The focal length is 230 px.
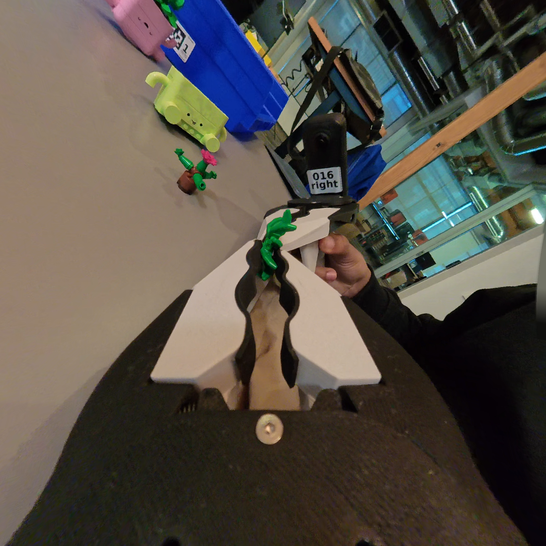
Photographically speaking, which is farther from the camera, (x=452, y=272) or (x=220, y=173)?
(x=452, y=272)

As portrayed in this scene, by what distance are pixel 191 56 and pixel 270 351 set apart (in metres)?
0.437

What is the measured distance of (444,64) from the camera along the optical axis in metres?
3.694

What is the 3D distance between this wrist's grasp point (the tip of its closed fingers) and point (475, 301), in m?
0.320

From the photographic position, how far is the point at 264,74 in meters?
0.335

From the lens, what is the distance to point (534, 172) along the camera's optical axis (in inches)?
117.06

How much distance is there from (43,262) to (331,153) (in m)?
0.252

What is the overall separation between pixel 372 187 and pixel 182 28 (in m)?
2.566

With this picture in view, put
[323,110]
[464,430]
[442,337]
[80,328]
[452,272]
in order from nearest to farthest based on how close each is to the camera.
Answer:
[80,328] < [464,430] < [442,337] < [323,110] < [452,272]

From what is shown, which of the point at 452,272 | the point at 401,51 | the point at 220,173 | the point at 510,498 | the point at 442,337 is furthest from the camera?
the point at 401,51

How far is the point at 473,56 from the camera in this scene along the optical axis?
9.866 feet

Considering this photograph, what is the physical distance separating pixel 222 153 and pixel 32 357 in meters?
0.309

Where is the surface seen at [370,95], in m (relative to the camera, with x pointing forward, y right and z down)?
(1.287, 0.546, -1.000)

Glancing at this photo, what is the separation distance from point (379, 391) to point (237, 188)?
28.2 centimetres

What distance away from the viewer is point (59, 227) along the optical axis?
108 mm

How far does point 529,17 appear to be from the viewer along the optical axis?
7.950 ft

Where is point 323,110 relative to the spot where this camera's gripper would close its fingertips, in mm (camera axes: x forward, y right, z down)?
(1324, 327, -1035)

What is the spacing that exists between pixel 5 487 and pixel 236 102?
44.6cm

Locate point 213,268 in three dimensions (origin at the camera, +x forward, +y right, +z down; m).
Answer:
(0.177, -0.046, -0.004)

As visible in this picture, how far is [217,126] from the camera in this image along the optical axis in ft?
0.850

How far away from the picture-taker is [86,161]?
140mm

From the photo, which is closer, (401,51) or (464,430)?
(464,430)

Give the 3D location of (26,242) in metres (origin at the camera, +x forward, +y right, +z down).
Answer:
(0.096, -0.103, -0.013)

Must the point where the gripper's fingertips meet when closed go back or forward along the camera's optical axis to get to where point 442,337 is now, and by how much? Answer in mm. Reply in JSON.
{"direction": "forward", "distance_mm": 171}

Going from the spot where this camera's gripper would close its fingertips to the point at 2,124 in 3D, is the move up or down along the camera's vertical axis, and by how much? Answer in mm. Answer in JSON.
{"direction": "up", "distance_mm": 59}

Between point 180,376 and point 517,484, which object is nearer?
point 180,376

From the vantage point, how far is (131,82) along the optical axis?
0.233m
